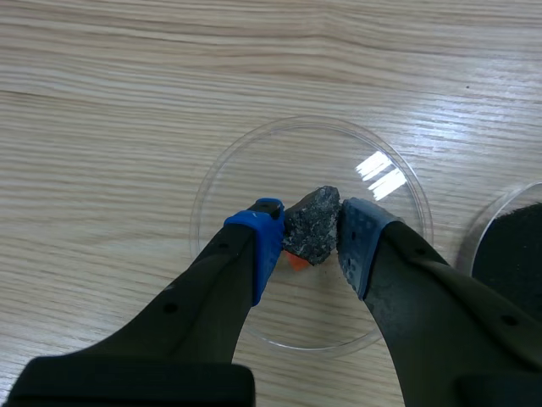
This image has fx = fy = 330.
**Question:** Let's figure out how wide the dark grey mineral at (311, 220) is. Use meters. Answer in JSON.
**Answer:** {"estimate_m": 0.022}

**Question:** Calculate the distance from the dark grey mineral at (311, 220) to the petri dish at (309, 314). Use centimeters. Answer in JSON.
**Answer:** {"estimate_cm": 3.9}

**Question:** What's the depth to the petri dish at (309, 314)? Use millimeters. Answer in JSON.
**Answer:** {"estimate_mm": 136}

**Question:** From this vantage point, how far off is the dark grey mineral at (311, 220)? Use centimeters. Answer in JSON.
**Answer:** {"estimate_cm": 13.8}

